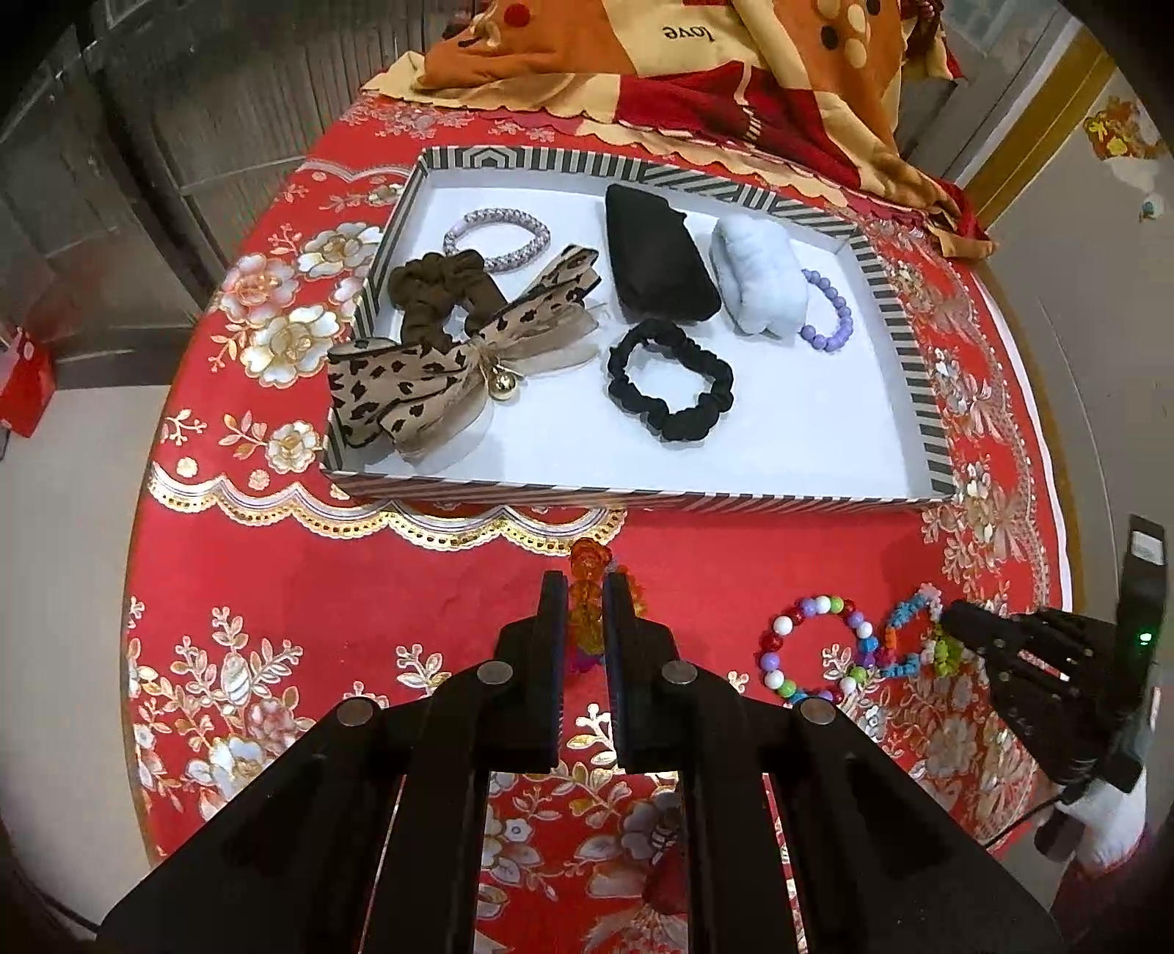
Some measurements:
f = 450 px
Switching this landscape shot to portrait by rotating it 90 degrees to the right, is the black fabric scrunchie seen at [695, 422] below or above the leopard bow seen at [417, 395]?
Answer: Below
Listing the black fabric scrunchie seen at [695, 422] and the leopard bow seen at [417, 395] by position from left to right, someone accidentally reversed the order. Which ended up first, the black fabric scrunchie seen at [695, 422] or the leopard bow seen at [417, 395]?
Answer: The black fabric scrunchie
